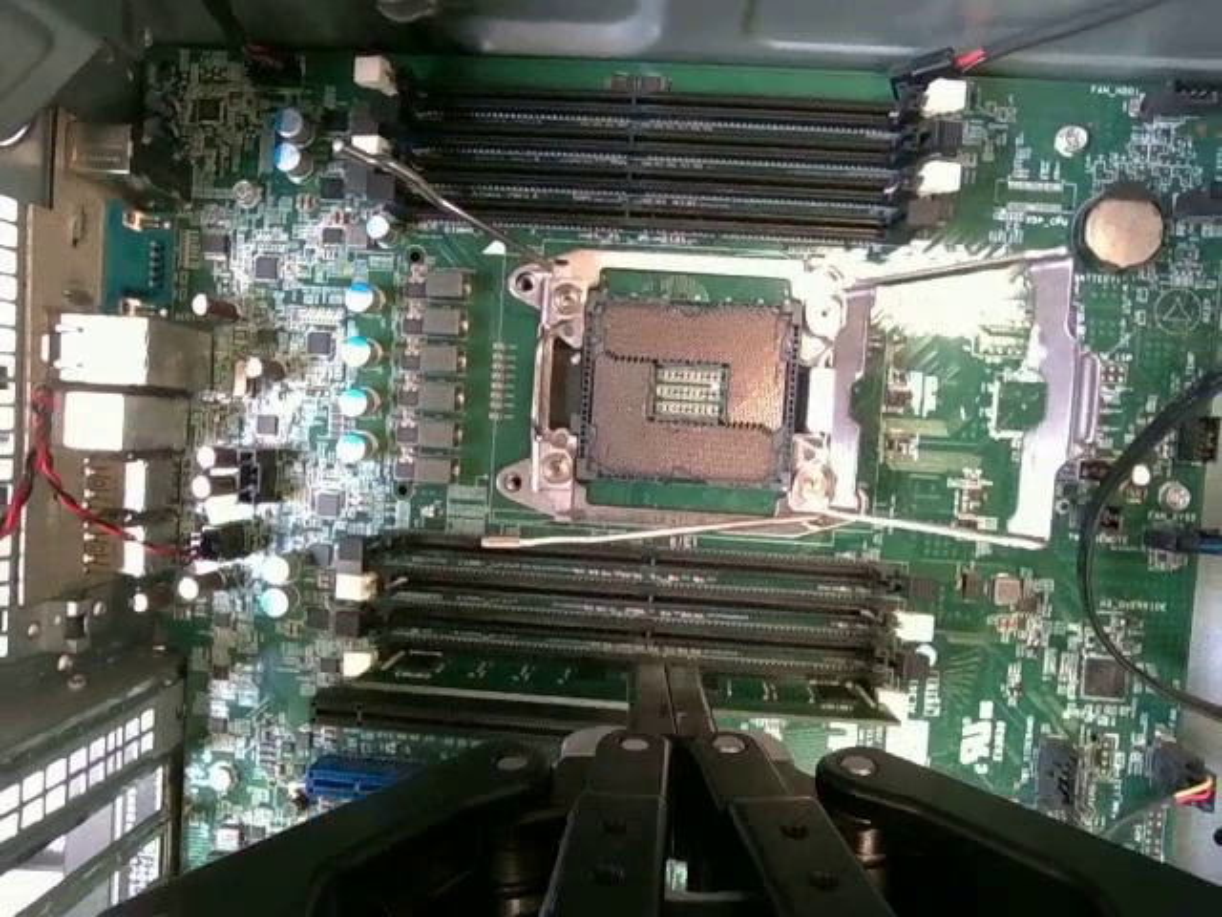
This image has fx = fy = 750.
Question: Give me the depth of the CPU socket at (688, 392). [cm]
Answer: roughly 20.9 cm

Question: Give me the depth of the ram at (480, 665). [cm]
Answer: roughly 20.2 cm

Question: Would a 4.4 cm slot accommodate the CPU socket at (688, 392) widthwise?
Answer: nope

